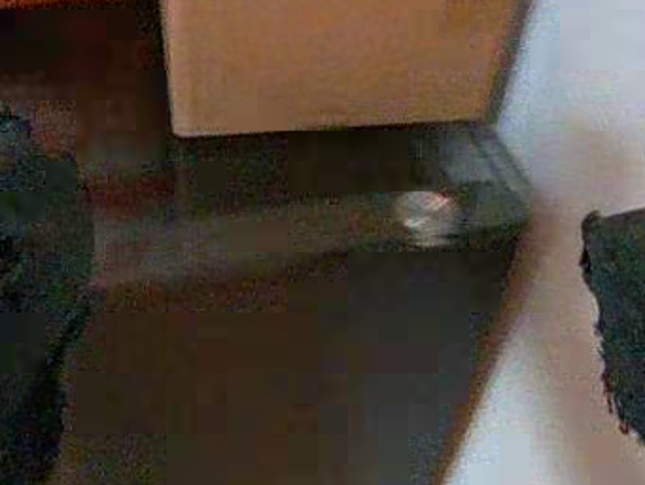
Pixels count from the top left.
| camera range to pixel (209, 182) (meters) | 0.37 |
| pixel (592, 63) distance to camera (meters) | 0.35 |
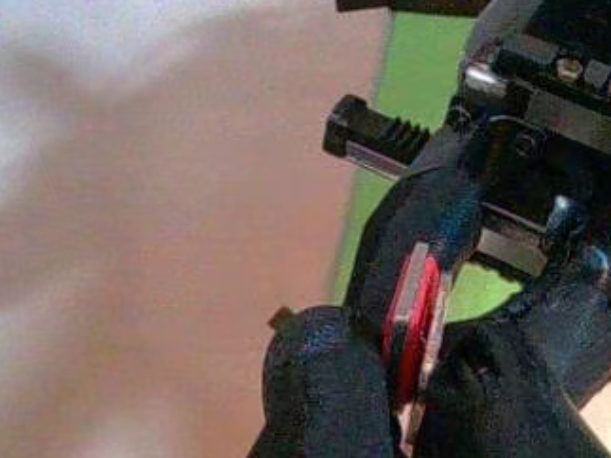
| camera range to pixel (473, 110) (meters) | 0.15 |
| the keys located at (415, 335) distance to camera (meters) | 0.09 |
